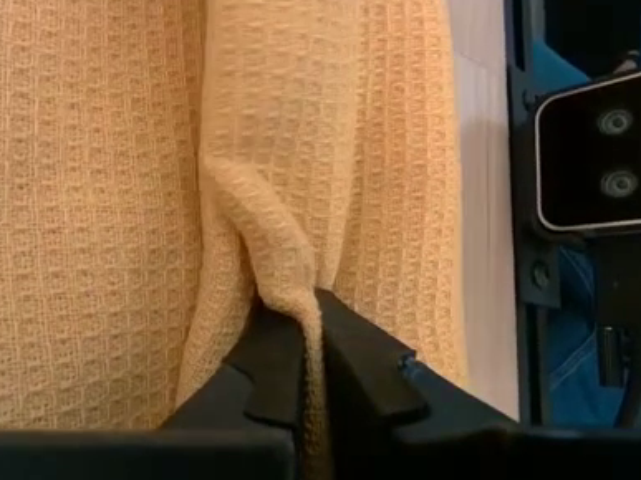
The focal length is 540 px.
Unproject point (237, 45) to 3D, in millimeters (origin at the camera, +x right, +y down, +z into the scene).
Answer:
(-15, -35, 96)

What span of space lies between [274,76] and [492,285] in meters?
0.09

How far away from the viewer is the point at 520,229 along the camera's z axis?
0.556 ft

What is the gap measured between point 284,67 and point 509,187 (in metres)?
0.10

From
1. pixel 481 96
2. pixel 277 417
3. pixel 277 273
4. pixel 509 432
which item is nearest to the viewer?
pixel 509 432

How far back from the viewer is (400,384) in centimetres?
6.9

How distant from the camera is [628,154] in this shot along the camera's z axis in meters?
0.15

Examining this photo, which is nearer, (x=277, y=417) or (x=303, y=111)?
(x=277, y=417)

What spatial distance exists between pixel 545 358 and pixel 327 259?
0.326 ft

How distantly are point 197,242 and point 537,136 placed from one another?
4.61 inches

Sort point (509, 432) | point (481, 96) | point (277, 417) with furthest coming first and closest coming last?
1. point (481, 96)
2. point (277, 417)
3. point (509, 432)

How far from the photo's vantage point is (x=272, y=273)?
96mm

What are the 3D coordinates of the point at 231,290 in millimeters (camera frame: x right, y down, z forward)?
(-16, 9, 96)

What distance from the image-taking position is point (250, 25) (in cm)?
9.6

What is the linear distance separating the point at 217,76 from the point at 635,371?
0.459ft

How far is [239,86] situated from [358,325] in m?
0.05

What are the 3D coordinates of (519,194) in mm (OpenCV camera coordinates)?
(59, -14, 171)

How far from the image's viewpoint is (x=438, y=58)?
0.12 meters

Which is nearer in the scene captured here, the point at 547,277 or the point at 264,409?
the point at 264,409

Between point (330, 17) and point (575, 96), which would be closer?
point (330, 17)

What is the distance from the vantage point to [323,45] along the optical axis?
0.10 meters

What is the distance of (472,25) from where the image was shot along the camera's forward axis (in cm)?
16.4

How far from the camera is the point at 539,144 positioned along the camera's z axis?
0.17 metres
